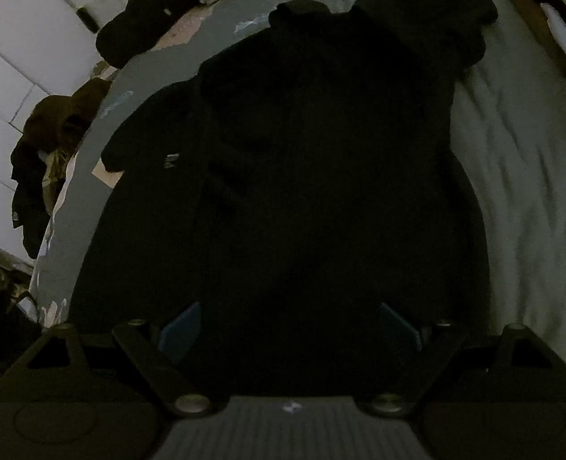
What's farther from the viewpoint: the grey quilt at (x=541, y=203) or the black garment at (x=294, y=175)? the black garment
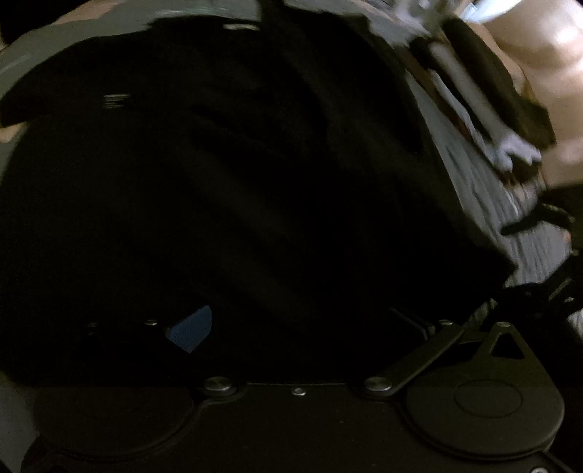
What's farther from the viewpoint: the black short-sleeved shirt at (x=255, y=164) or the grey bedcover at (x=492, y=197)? the grey bedcover
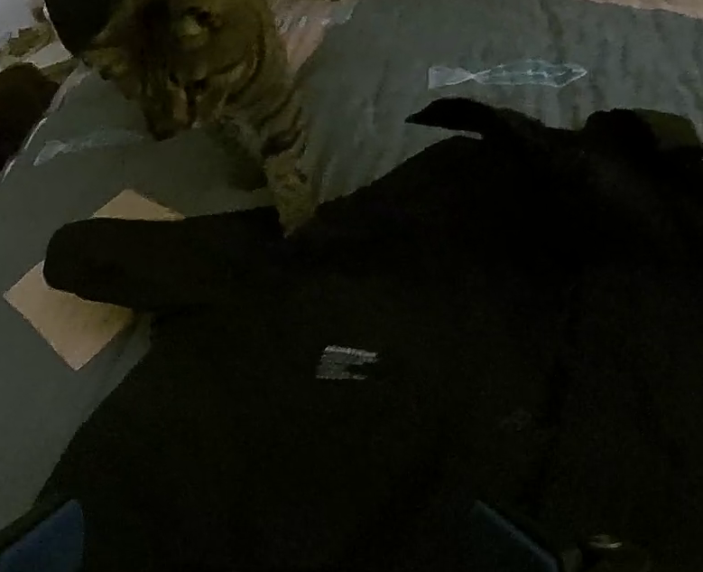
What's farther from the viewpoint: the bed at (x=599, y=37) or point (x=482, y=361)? the bed at (x=599, y=37)
